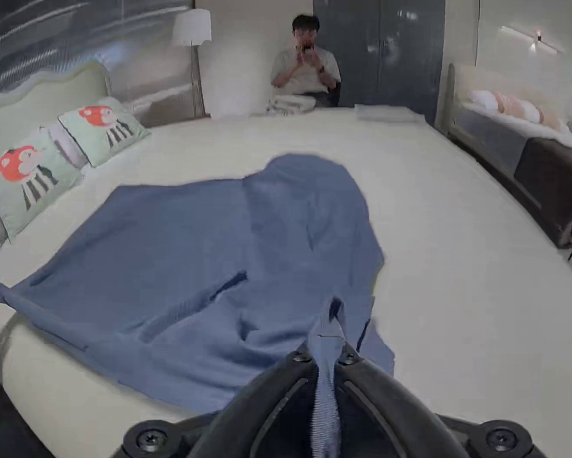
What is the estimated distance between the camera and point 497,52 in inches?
62.87

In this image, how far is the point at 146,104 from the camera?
5.992ft

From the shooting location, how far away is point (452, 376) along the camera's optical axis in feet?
0.531

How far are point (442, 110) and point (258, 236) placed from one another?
3023 mm

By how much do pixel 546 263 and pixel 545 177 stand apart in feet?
4.227

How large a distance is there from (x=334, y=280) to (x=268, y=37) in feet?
9.407

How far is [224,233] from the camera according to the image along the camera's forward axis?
349 mm

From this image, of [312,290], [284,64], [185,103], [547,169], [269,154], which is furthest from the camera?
[185,103]

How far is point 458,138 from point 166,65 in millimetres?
3075

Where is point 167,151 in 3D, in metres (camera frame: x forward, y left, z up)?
(0.833, 0.449, 0.281)

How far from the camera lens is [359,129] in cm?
78.2

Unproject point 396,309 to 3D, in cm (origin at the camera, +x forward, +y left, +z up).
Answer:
(23.1, -11.4, -8.6)

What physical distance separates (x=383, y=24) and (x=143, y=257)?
2.951 metres

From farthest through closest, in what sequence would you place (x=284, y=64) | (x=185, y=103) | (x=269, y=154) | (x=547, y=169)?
(x=185, y=103), (x=284, y=64), (x=547, y=169), (x=269, y=154)

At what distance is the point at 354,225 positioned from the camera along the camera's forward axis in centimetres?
33.8

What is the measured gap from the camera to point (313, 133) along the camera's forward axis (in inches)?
30.44

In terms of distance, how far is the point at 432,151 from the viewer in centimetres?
58.6

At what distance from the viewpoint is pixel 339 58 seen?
2.227 meters

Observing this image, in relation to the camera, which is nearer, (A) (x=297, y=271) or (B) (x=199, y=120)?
(A) (x=297, y=271)

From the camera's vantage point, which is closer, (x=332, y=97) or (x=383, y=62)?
(x=332, y=97)

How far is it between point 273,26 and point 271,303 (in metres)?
2.911

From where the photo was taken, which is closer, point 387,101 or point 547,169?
point 547,169

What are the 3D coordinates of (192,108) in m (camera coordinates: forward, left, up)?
(2.481, 1.097, 1.339)
